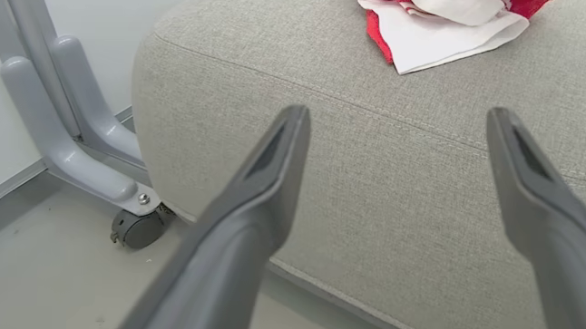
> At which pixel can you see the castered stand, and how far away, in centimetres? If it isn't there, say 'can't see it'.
x=50, y=134, 70.9cm
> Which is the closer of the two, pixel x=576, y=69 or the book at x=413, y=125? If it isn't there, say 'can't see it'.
can't see it
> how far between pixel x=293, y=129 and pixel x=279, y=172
1.5cm
